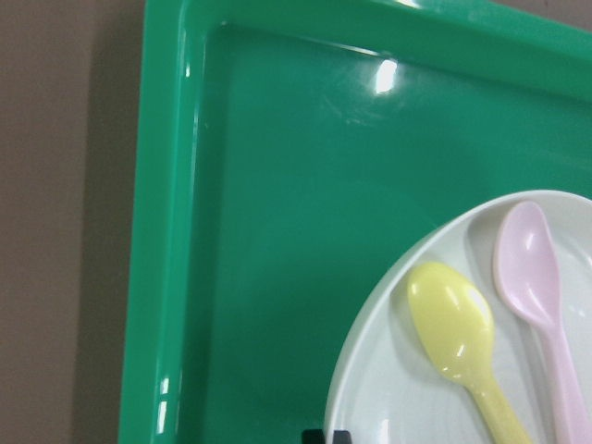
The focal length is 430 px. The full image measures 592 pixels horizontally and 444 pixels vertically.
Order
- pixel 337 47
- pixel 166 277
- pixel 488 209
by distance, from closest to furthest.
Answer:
1. pixel 166 277
2. pixel 488 209
3. pixel 337 47

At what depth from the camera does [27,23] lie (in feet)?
0.55

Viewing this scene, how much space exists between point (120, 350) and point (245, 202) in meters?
0.09

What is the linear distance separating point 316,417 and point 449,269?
10.8 centimetres

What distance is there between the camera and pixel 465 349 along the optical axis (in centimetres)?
18.2

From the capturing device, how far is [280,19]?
0.19 meters

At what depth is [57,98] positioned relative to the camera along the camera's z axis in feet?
0.57

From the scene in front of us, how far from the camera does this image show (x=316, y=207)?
21.4 centimetres

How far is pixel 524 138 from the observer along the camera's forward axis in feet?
0.82

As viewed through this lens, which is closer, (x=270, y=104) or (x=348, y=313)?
(x=270, y=104)

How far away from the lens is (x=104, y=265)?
186 mm

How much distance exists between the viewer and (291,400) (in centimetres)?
22.1

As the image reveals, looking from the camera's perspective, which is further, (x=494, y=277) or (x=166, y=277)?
(x=494, y=277)

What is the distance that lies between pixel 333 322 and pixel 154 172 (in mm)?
120

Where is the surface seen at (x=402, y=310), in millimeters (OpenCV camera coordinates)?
(45, 37, 182)

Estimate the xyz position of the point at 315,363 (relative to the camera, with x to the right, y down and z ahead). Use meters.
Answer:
(0.010, 0.072, 0.223)

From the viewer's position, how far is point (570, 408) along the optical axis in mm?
198

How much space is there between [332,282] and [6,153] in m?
0.15

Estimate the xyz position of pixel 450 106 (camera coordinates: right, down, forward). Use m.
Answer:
(0.083, -0.063, 0.232)

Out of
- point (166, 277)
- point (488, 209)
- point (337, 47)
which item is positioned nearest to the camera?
point (166, 277)

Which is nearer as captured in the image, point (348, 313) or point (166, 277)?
point (166, 277)

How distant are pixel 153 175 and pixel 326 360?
13.1cm

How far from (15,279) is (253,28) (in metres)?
0.15
